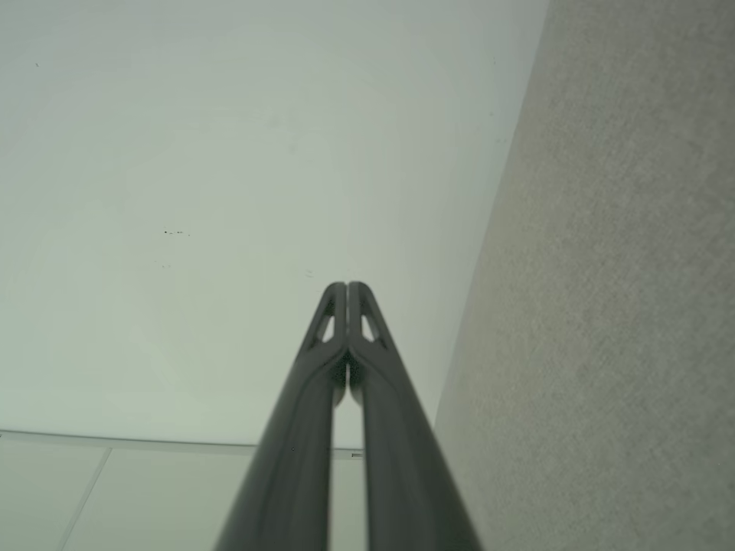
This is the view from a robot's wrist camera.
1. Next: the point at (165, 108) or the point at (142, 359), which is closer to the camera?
In the comparison between the point at (165, 108) and the point at (142, 359), the closer to the camera is the point at (165, 108).
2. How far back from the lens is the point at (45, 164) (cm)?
From the lens, the point at (45, 164) is about 58.9 cm away.
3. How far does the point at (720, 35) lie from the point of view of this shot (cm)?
The point at (720, 35) lies at roughly 13.7 cm from the camera.
